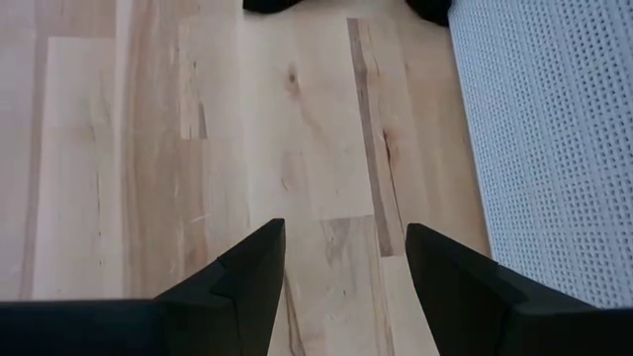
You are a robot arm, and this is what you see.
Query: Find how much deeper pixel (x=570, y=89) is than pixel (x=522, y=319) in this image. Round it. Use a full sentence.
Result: The depth of pixel (x=570, y=89) minus the depth of pixel (x=522, y=319) comes out to 0.12 metres.
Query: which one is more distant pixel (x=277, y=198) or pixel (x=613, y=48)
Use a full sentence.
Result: Given pixel (x=277, y=198) and pixel (x=613, y=48), the farther one from the lens is pixel (x=277, y=198).
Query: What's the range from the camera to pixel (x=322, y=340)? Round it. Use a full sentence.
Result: Seen from the camera, pixel (x=322, y=340) lies at a depth of 0.21 metres.
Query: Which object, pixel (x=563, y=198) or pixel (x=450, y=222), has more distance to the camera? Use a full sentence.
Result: As for pixel (x=563, y=198) and pixel (x=450, y=222), the farther away is pixel (x=450, y=222).
